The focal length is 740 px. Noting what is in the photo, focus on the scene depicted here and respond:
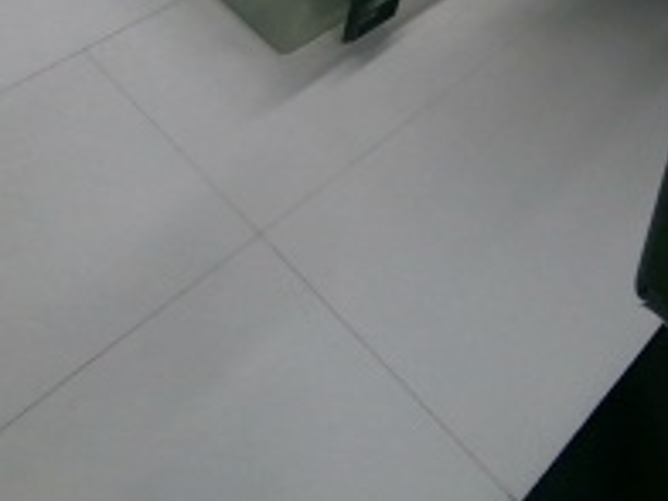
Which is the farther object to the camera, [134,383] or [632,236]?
[632,236]

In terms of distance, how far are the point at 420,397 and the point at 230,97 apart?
0.12 metres

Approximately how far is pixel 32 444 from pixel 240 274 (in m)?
0.08

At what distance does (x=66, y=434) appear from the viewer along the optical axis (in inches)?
7.44

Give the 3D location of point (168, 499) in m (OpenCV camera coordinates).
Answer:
(-0.043, 0.064, 0.190)

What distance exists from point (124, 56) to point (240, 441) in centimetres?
13.9

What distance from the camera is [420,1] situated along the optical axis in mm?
307

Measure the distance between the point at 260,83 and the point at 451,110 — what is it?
0.07m

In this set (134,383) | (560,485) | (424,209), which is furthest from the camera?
(424,209)

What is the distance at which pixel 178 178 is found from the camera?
235mm

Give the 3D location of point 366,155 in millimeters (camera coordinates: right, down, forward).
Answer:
(10, -34, 262)

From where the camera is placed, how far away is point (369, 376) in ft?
0.73

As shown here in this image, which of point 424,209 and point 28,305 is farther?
point 424,209

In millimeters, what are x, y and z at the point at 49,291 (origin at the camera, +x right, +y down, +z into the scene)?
(-82, 12, 205)

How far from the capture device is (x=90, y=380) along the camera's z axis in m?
0.20

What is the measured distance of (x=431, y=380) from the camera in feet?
0.75

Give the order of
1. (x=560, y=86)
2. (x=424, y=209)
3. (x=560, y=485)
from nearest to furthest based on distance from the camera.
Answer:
(x=560, y=485)
(x=424, y=209)
(x=560, y=86)

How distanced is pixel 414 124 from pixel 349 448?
0.12 m

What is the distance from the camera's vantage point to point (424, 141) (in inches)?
10.72

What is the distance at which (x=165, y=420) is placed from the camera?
19.9 cm

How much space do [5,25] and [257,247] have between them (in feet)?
0.40

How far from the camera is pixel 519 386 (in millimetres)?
237

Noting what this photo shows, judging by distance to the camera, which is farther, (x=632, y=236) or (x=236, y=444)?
(x=632, y=236)
